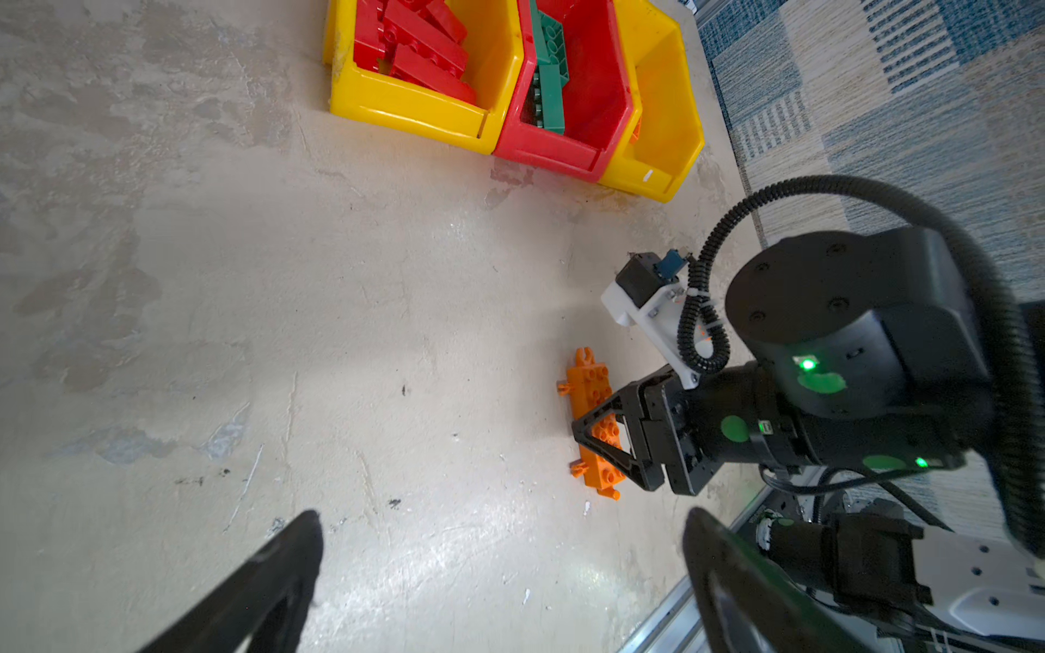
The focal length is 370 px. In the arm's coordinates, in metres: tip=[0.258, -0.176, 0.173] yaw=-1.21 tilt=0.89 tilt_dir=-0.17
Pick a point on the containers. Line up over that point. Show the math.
Containers: pixel (408, 108)
Where the gripper would land: (358, 468)
Offset right in the picture ≈ 0.004 m
Offset up in the picture ≈ 0.217 m
Picture right, in the arm's axes = (cos(yaw), sin(yaw)) = (cos(-1.21), sin(-1.21)) = (0.353, -0.936)
Picture up, in the arm's axes = (-sin(yaw), cos(yaw)) = (0.936, 0.353)
Move = offset right × picture right + offset up × picture up = 0.004 × (0.353, -0.936) + 0.217 × (0.936, 0.353) = (0.205, 0.073) m
New position = tip + move = (0.258, -0.176) + (0.205, 0.073) = (0.463, -0.103) m
Length of the move = √(0.205² + 0.073²) = 0.218 m
Already lined up (within 0.02 m)? 0.218 ≥ 0.02, so no
